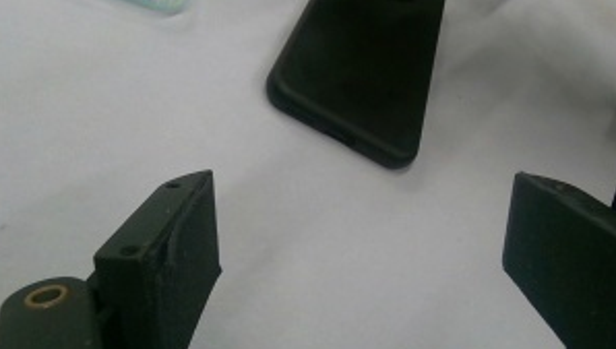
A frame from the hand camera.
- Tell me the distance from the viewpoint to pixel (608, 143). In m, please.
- 0.309 m
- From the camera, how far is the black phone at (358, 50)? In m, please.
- 0.230 m
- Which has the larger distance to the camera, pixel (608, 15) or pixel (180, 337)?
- pixel (608, 15)
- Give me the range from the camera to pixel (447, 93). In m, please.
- 0.260 m
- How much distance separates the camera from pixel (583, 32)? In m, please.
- 0.386 m
